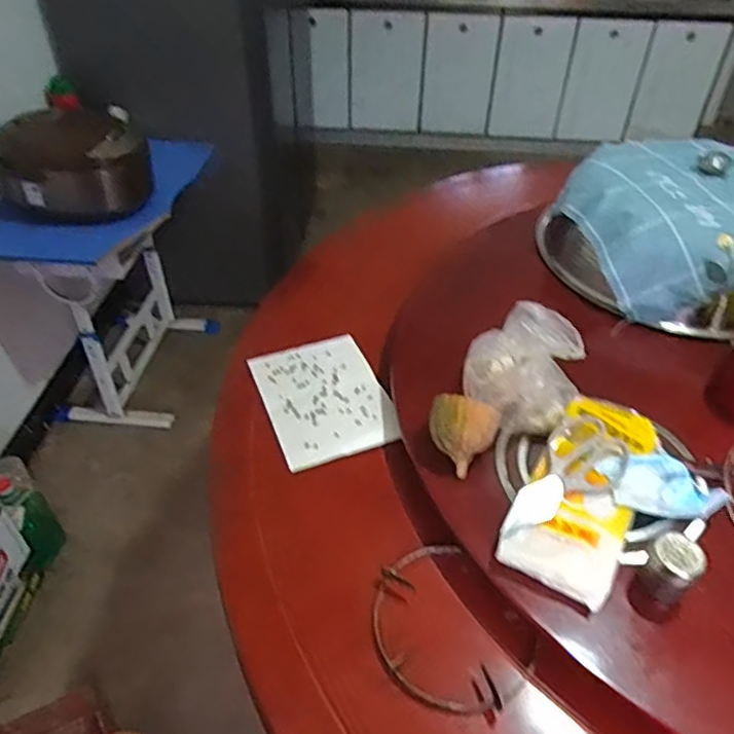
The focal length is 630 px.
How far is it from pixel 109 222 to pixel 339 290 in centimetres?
60.6

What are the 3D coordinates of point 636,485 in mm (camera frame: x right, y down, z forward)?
(324, 143, 751)

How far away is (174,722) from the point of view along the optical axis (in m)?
1.268

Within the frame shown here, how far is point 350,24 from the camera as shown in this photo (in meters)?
2.529

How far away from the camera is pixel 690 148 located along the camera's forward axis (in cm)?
108.9

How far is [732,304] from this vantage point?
1010mm

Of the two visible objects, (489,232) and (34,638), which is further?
(34,638)

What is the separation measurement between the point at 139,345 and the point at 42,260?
63.3 cm

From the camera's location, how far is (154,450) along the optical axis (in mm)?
1692

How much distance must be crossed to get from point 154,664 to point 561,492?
41.09 inches

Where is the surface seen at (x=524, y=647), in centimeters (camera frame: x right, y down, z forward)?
(17.1, 30.4, 67.9)

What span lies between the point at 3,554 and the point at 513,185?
55.65 inches

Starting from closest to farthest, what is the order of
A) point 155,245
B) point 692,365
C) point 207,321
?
point 692,365
point 155,245
point 207,321

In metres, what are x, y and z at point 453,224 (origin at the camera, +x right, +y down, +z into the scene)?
(0.199, -0.327, 1.436)

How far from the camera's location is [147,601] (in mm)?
1448

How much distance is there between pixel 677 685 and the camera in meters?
0.625

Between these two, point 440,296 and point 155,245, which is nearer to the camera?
point 440,296

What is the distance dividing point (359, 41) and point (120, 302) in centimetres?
148.9

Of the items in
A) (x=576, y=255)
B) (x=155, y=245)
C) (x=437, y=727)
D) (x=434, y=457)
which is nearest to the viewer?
(x=437, y=727)

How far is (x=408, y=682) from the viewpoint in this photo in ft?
2.150

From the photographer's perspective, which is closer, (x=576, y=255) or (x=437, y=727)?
(x=437, y=727)

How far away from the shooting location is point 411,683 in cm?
65.4

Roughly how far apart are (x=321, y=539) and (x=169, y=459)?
3.346 ft
